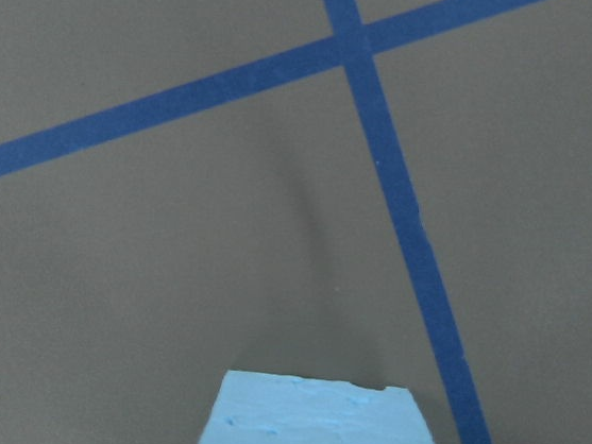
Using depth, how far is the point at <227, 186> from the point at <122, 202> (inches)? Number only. 1.4
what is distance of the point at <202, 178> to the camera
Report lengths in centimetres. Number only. 16.1
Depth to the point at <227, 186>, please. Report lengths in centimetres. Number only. 16.1
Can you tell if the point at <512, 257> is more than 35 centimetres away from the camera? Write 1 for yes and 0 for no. 0
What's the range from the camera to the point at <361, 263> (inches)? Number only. 6.4
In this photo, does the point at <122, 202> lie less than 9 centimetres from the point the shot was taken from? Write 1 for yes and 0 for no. 0
